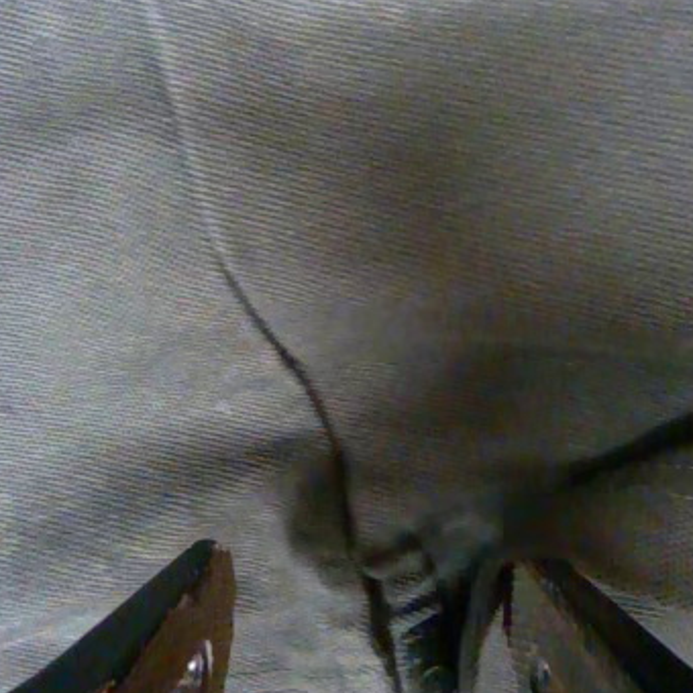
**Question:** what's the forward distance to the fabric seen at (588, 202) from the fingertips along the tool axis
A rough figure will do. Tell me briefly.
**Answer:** Still 1 in.

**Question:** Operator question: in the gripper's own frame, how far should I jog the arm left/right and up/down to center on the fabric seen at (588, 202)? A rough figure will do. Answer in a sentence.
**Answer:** Move the gripper 1 in right and 2 in up.

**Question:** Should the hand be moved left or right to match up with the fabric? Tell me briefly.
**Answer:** From what I can see, right.

